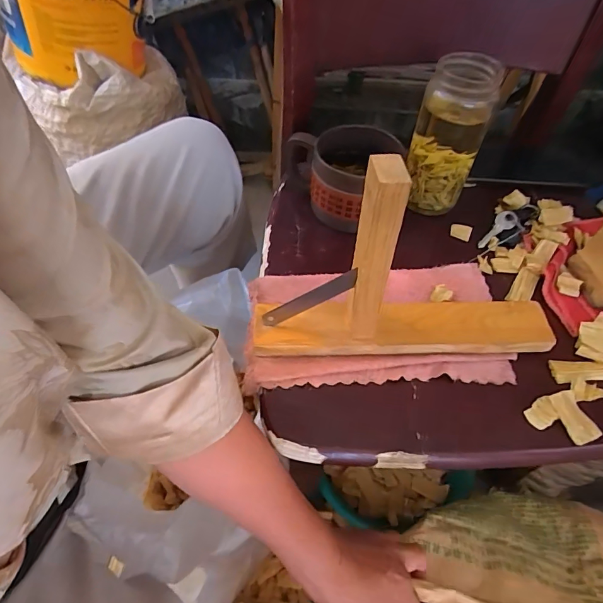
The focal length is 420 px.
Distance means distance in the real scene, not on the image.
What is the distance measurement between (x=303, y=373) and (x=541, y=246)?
29.5cm

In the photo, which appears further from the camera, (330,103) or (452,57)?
(330,103)

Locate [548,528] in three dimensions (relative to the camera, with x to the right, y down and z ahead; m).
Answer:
(0.309, 0.284, 0.523)

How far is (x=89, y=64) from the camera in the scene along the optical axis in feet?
2.389

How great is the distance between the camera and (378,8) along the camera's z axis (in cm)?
54.3

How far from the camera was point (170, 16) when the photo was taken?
95.5 cm

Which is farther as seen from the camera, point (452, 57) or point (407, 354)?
point (452, 57)

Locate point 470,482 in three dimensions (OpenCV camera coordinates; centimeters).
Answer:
(28.5, 30.5, 70.4)

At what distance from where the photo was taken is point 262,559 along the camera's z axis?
0.631 metres

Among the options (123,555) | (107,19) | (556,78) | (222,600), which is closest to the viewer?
(123,555)

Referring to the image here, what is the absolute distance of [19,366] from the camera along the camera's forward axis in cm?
14.9

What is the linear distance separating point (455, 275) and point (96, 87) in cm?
72.7

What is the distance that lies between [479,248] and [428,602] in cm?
35.2

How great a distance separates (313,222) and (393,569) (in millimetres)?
349

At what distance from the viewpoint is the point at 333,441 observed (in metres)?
0.327

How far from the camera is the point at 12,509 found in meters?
0.160

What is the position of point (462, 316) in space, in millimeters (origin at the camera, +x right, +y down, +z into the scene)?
(146, 13, 380)

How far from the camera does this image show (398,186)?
9.51 inches

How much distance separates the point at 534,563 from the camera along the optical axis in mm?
473

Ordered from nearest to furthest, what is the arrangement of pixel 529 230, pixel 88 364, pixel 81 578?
pixel 88 364 → pixel 81 578 → pixel 529 230

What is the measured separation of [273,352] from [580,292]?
0.314 meters

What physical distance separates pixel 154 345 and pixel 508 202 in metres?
0.437

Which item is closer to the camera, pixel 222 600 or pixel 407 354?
pixel 407 354
